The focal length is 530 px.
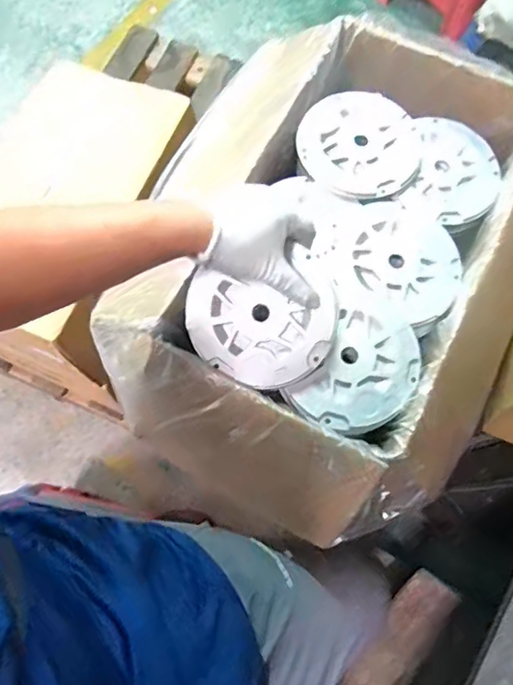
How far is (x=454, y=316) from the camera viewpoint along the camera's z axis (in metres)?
0.52

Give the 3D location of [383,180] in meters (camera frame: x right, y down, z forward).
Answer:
(0.138, -0.176, 0.579)

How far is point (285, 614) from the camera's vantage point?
510 mm

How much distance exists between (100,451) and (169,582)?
33.87 inches

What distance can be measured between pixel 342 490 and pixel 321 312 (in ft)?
0.53

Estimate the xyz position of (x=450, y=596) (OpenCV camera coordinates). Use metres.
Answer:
(0.283, 0.369, 0.775)

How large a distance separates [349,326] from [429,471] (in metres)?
0.19

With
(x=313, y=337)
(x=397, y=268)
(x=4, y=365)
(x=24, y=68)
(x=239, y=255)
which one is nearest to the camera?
(x=239, y=255)

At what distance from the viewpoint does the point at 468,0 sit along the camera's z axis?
1475 millimetres

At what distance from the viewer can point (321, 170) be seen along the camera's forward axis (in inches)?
22.87

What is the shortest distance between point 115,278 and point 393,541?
2.797 ft

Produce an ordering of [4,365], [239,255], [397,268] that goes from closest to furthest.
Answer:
[239,255] → [397,268] → [4,365]

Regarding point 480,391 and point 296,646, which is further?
point 480,391

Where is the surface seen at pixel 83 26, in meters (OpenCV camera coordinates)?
(-0.530, -0.967, 1.629)

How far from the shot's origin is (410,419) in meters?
0.48

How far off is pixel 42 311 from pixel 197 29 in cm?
157.4

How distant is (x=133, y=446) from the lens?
125.4cm

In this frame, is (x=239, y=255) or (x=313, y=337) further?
(x=313, y=337)

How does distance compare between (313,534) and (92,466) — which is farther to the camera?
(92,466)

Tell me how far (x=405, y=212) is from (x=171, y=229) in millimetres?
286

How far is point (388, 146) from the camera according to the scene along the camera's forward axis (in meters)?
0.59

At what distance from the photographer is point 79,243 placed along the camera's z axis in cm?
38.0

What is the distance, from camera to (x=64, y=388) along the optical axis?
115.3 centimetres
